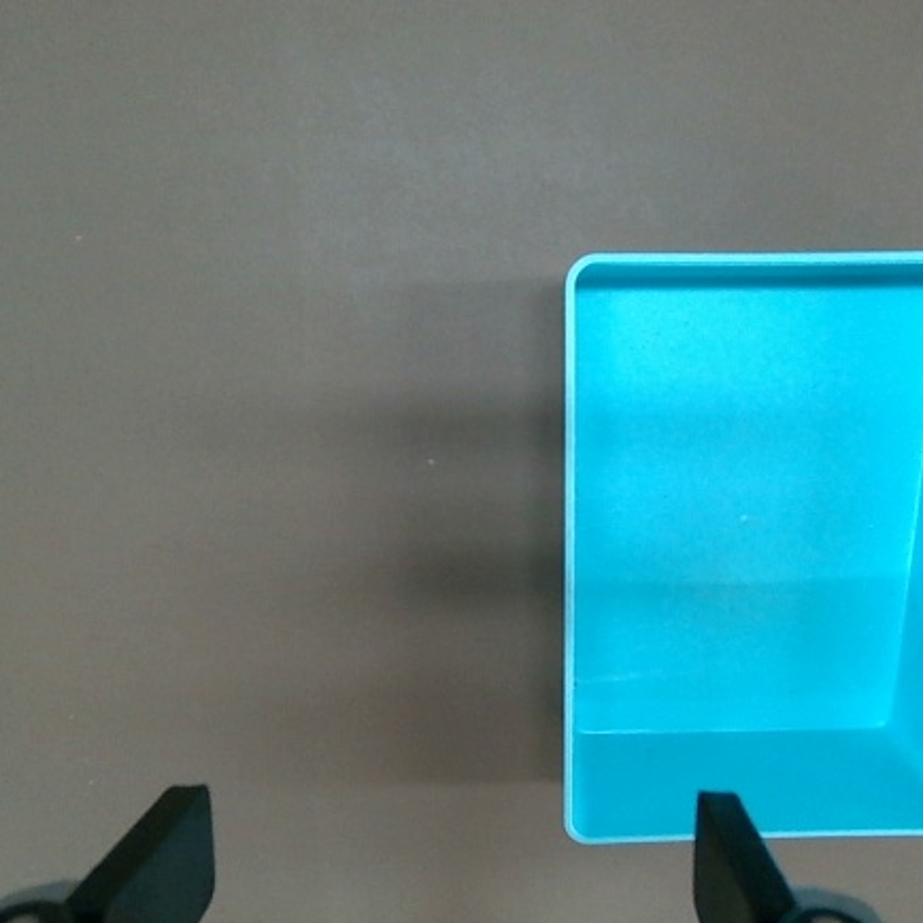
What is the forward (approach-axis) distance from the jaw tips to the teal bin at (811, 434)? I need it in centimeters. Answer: 34.7 cm more.
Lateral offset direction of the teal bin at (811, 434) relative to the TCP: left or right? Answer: Right, that's it.
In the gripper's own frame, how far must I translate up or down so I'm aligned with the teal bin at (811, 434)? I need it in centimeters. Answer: The gripper should go 6.8 cm up.
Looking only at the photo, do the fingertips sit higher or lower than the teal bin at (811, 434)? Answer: In the photo, the fingertips appear lower than the teal bin at (811, 434).
